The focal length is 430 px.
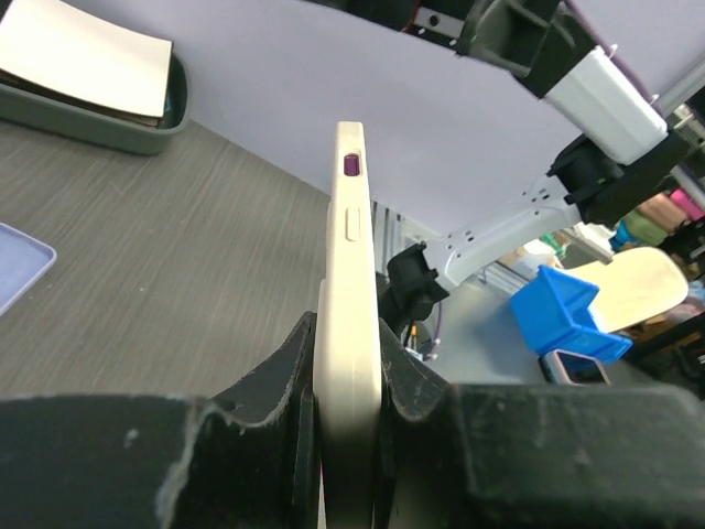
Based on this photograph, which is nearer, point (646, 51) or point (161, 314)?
point (161, 314)

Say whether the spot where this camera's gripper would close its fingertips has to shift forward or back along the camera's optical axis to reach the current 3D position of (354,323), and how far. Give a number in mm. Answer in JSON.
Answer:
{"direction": "back", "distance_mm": 62}

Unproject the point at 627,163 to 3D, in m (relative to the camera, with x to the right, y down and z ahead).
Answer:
(0.293, -0.111, 0.459)

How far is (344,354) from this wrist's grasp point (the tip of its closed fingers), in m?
0.067

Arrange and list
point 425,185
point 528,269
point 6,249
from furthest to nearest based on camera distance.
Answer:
point 528,269, point 425,185, point 6,249

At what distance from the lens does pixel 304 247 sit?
0.716m

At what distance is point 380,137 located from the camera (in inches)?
32.22

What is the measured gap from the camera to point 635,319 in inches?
74.27

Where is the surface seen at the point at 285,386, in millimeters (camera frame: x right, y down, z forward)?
(-13, 23, 82)

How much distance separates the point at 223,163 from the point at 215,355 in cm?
36.4

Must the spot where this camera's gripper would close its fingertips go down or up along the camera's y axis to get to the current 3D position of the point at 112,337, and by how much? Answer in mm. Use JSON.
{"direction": "down", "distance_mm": 58}

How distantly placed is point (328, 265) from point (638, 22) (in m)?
0.792

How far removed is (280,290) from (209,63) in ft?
1.421

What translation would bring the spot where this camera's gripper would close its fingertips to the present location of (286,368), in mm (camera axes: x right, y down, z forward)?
(-11, 3, -57)

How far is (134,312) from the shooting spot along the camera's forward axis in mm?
493

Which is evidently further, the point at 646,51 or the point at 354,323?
the point at 646,51

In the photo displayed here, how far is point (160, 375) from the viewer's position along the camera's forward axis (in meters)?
0.465

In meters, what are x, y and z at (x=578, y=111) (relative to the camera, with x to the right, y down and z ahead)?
(0.210, -0.144, 0.399)

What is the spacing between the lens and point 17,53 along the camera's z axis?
553 mm

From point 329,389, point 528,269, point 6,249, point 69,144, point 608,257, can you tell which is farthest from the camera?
point 608,257

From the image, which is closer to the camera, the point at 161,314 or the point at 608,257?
the point at 161,314

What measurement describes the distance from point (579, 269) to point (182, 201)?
128.7cm

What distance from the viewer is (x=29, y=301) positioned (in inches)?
17.31

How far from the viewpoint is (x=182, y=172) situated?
672mm

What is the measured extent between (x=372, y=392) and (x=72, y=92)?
663mm

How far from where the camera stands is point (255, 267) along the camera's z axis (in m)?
0.631

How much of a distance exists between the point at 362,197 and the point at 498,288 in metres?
0.906
